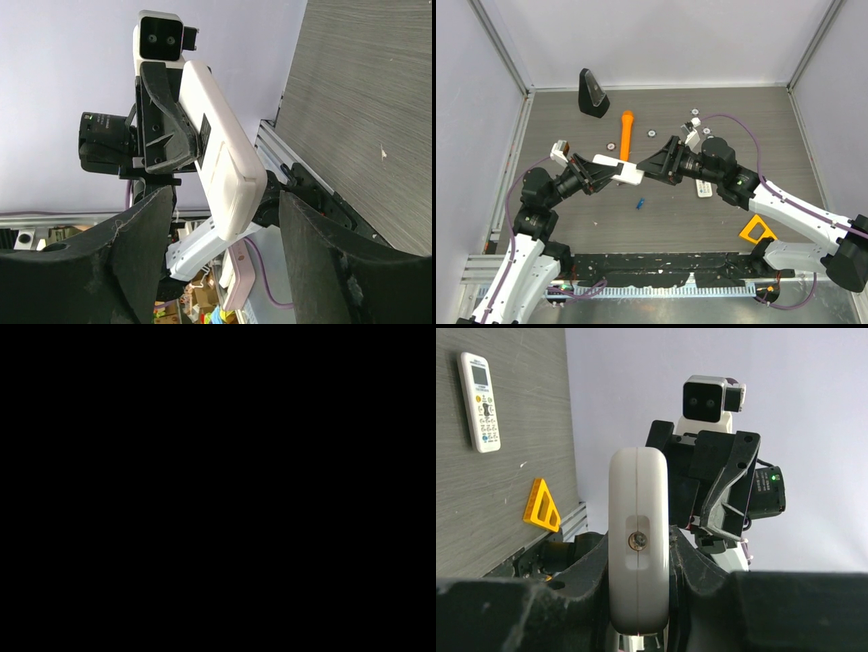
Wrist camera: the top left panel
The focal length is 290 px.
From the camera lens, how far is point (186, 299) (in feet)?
12.787

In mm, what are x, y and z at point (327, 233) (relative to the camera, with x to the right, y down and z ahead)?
(34, 22, 87)

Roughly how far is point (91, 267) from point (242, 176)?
0.091 meters

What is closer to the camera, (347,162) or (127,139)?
(127,139)

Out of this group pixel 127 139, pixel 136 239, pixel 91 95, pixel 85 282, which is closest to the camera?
pixel 85 282

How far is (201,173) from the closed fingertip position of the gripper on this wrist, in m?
0.047

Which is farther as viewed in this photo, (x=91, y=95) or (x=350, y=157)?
(x=91, y=95)

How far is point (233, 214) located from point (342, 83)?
407 mm

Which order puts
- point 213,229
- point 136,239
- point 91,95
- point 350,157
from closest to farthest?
1. point 136,239
2. point 350,157
3. point 213,229
4. point 91,95

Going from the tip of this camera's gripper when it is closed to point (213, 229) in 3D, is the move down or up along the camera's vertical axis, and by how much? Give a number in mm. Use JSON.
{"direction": "down", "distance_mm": 99}

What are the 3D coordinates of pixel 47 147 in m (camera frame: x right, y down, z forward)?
(-0.386, -0.035, 0.686)

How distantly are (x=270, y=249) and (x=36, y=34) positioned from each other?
67.2 centimetres

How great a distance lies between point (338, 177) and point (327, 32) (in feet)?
0.865

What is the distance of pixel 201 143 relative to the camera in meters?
0.193

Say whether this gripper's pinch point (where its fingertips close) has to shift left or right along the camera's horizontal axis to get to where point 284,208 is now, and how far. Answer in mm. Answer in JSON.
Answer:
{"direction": "right", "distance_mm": 26}

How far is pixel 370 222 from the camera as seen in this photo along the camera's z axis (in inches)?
16.04

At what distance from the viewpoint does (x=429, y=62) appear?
1.076ft

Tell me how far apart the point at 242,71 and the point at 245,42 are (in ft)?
0.215

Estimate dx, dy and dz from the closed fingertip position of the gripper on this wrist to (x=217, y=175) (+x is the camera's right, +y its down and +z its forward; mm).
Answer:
(-4, -9, 20)

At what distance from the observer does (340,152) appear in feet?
1.551

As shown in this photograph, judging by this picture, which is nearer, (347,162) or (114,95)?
(347,162)

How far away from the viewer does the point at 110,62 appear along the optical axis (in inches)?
24.71

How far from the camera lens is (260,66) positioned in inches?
27.59

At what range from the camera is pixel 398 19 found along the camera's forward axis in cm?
37.1

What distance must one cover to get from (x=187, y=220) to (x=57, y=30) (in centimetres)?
54.7

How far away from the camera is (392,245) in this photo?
371 millimetres

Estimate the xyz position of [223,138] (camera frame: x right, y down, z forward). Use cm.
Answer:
(0.4, -1.3, 16.2)
